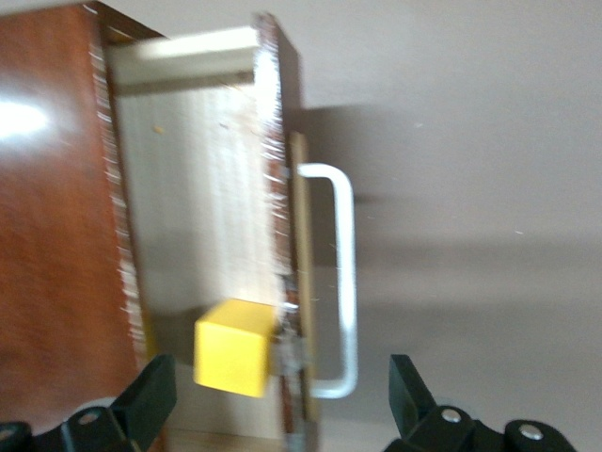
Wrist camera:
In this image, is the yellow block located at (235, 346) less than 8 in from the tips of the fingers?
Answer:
Yes
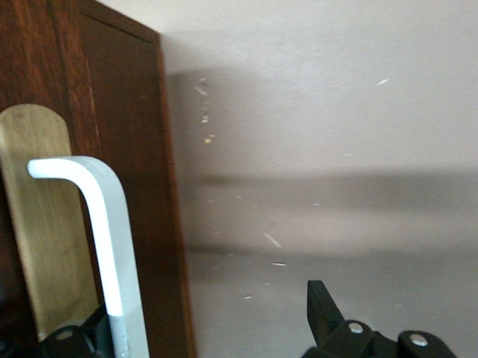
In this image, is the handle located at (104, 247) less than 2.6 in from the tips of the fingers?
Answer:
No
